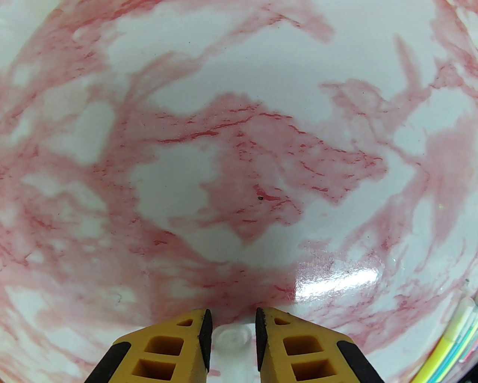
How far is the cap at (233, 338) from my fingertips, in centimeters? 1.5 centimeters
